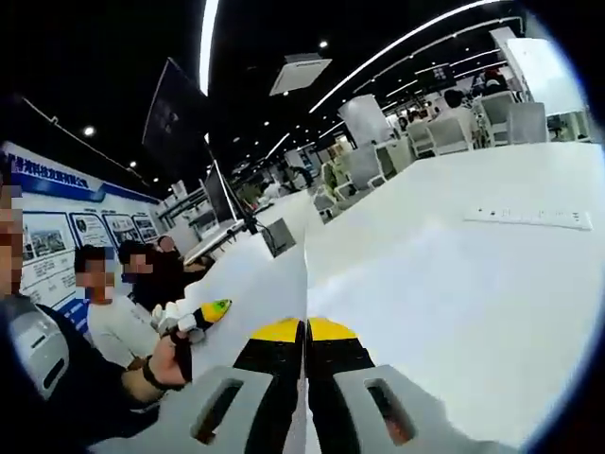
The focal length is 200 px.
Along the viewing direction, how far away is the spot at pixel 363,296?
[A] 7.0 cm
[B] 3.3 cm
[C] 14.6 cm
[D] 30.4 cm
D
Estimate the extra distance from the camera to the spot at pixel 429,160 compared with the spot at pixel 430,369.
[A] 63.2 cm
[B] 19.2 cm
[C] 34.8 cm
A
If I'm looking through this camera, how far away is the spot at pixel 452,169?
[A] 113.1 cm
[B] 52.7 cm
B
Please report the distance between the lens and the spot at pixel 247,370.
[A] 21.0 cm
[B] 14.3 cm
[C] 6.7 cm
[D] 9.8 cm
C
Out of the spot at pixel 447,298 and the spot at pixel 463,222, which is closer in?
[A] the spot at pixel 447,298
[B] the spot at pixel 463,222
A
